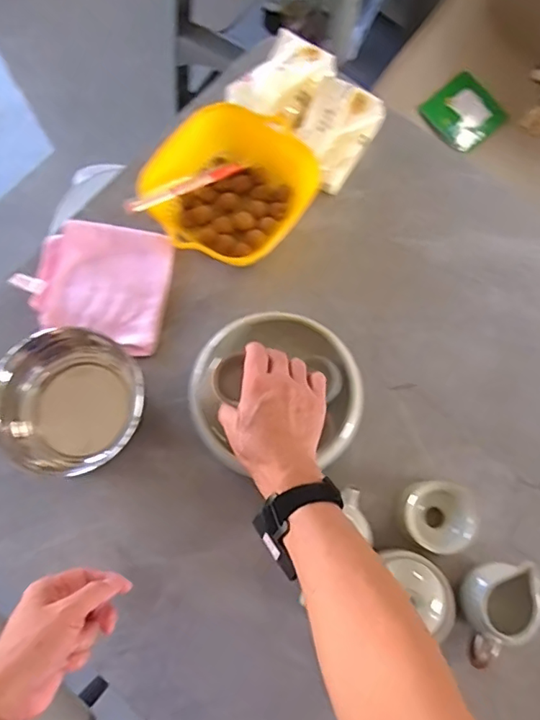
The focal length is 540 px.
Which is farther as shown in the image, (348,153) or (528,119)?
(528,119)

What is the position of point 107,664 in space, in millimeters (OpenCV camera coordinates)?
(-178, 335, 589)

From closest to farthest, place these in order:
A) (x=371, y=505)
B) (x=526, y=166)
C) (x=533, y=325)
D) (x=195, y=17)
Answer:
1. (x=371, y=505)
2. (x=533, y=325)
3. (x=526, y=166)
4. (x=195, y=17)

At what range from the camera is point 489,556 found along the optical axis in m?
0.599

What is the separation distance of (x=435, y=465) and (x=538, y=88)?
91.6cm

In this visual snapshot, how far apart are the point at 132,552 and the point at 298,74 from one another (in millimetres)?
647

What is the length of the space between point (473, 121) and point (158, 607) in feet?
3.521

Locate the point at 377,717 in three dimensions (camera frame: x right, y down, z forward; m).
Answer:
(0.066, 0.218, 0.327)

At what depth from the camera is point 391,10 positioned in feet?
4.488

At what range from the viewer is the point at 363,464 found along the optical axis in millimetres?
621

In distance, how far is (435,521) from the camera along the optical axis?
0.609m

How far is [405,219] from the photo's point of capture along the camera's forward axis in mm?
729

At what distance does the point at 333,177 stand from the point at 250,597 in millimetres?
535

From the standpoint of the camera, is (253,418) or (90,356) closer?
(253,418)

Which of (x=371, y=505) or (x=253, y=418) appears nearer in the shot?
(x=253, y=418)

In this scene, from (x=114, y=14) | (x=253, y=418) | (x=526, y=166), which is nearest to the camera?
(x=253, y=418)

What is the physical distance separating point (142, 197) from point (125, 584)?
434 millimetres

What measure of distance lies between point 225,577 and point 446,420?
0.324m

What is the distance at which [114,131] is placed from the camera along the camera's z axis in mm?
1950

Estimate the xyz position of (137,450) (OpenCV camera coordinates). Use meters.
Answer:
(-0.158, 0.108, 0.641)

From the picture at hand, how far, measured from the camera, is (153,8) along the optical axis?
1.670 meters

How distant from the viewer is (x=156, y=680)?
0.597 meters

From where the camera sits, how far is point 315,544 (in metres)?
0.423
